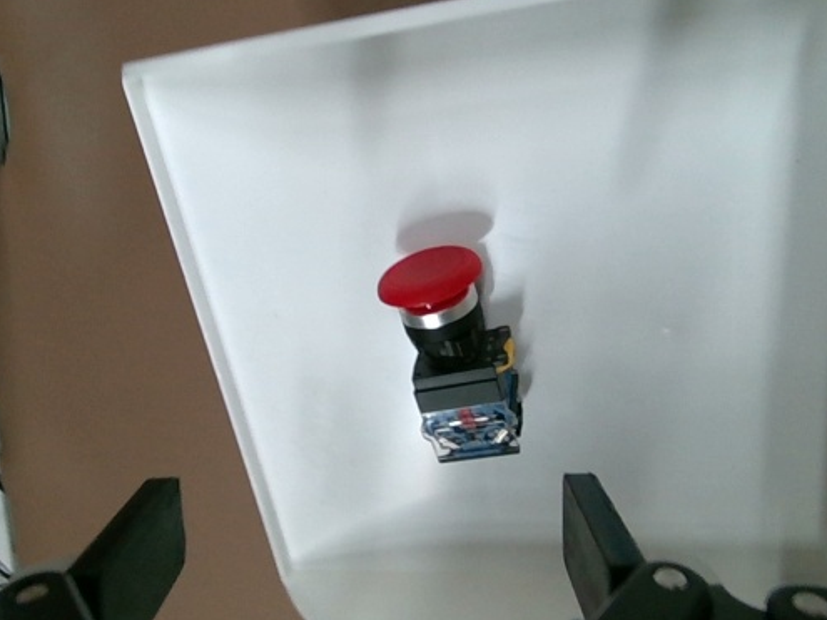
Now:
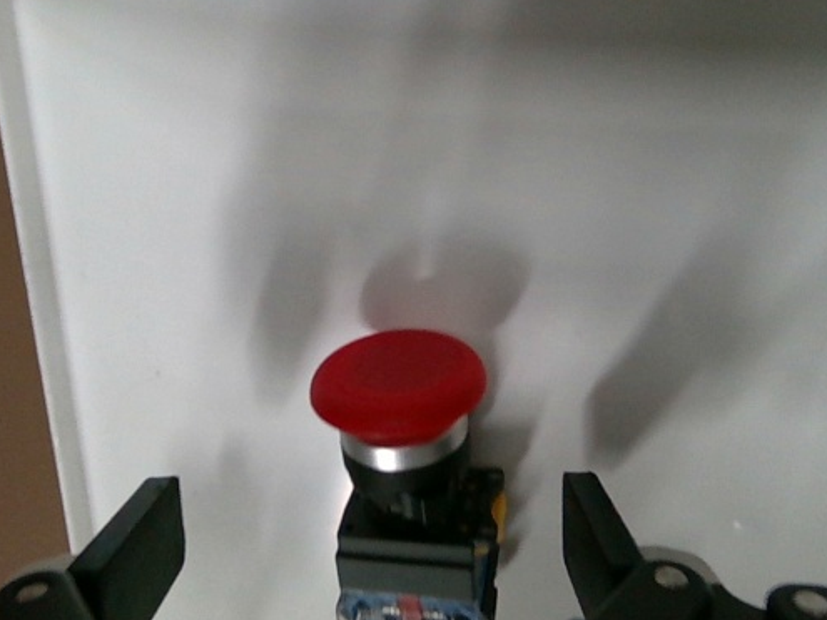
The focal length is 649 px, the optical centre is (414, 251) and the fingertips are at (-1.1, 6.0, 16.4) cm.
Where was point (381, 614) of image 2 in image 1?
[450, 426]
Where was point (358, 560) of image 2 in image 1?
[428, 392]
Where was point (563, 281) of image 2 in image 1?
[518, 197]
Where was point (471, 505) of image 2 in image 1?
[491, 347]
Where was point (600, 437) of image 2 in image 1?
[565, 292]
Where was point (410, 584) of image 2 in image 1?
[461, 400]
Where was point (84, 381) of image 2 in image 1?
[229, 332]
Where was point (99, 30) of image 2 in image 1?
[202, 103]
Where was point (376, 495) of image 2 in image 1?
[430, 346]
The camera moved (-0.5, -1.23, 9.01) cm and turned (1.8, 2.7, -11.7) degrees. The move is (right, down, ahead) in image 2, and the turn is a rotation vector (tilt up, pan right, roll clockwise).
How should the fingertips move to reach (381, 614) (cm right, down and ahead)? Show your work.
Match in image 1: (450, 426)
Lens distortion: small
Without the rotation = (450, 426) rotated by (-1.8, -2.7, 11.7) degrees = (381, 448)
Parallax in y = 448 - 614 = -166 px
Pixels from centre = 448 - 251 = 197 px
Depth = (focal length × move down - pixels from centre × move ahead) / parallax = (649 × (-1.23) - 197 × 9.01) / (-166) = (-798.27 - 1774.97) / (-166) = -2573.24 / (-166) = 15.5 cm
Right of the camera = (x - centre x) × depth / focal length = (381 - 414) × 15.5 / 649 = -0.8 cm
Down from the camera = (y - centre y) × depth / focal length = (614 - 251) × 15.5 / 649 = 8.7 cm
Offset = (right, down, depth) - fingertips = (-0.8, 8.7, 15.5) - (-1.1, 6.0, 16.4) = (0.3, 2.7, -0.9) cm
Between the fingers? no
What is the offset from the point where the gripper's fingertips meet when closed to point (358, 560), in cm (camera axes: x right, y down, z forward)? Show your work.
Match in image 1: (428, 392)
Lens distortion: small
Without the rotation = (428, 392) rotated by (-1.8, -2.7, 11.7) degrees = (366, 410)
Parallax in y = 410 - 560 = -150 px
Pixels from centre = 410 - 251 = 159 px
Depth = (focal length × move down - pixels from centre × move ahead) / parallax = (649 × (-1.23) - 159 × 9.01) / (-150) = (-798.27 - 1432.59) / (-150) = -2230.86 / (-150) = 14.9 cm
Right of the camera = (x - centre x) × depth / focal length = (358 - 414) × 14.9 / 649 = -1.3 cm
Down from the camera = (y - centre y) × depth / focal length = (560 - 251) × 14.9 / 649 = 7.1 cm
Offset = (right, down, depth) - fingertips = (-1.3, 7.1, 14.9) - (-1.1, 6.0, 16.4) = (-0.2, 1.1, -1.5) cm
Between the fingers? yes
